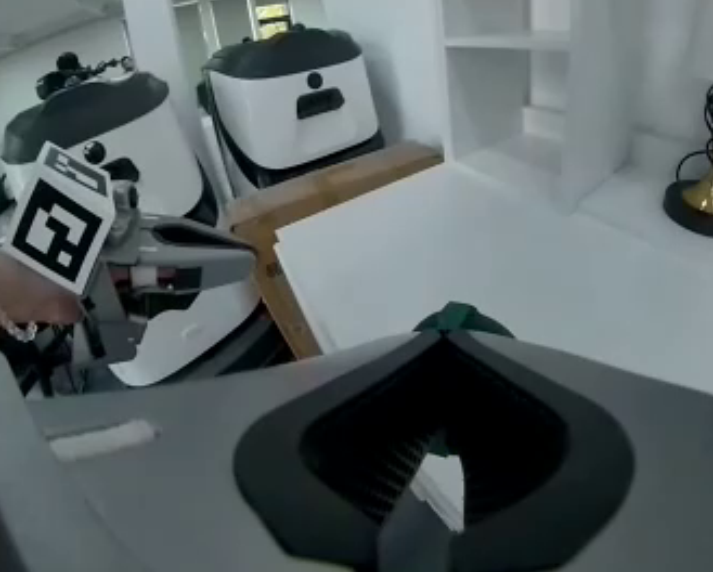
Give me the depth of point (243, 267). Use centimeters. approximately 30.2 cm
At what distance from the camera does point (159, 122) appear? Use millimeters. approximately 787 mm
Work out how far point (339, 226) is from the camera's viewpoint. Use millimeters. approximately 532 mm
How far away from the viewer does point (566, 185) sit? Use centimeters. approximately 37.9 cm
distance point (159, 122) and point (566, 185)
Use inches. approximately 38.4 in
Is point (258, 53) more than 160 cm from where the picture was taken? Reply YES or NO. NO
